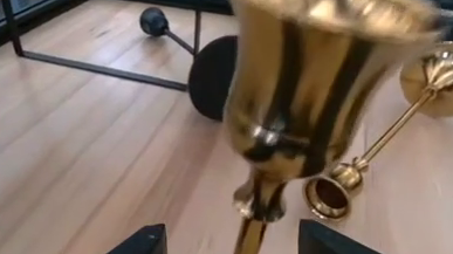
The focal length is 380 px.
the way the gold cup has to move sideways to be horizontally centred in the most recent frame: left.
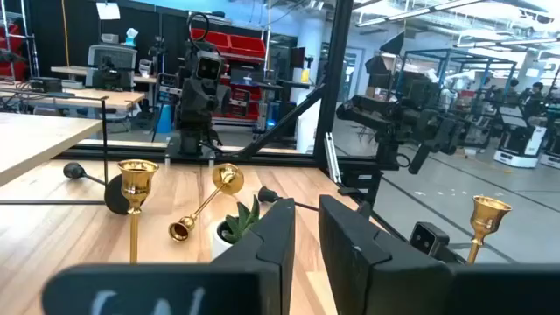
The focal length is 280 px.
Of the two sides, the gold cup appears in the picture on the left.
